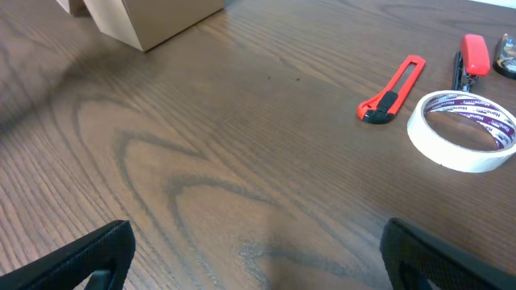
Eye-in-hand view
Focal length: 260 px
- In a horizontally flipped, selfie-style version of this photo, is the red flat-sided bar near (473,47) on the left or right?
= left
- Suppose the image is mirrored so that its left and right trade places. Is the box near (142,22) then on the left or right side?
= right
- If a visual-servo error is the red-and-black cutter near (376,111)'s pixel position minus the white tape roll near (463,159)'s, does the x part of that error point right or left?
= left
- To move the box near (142,22) toward the middle of the image, do I slide it left or right?
= right
- If a push sent the white tape roll near (463,159) sliding away from the red-and-black cutter near (376,111), which direction would it head from the camera's viewpoint, right or left?
= right
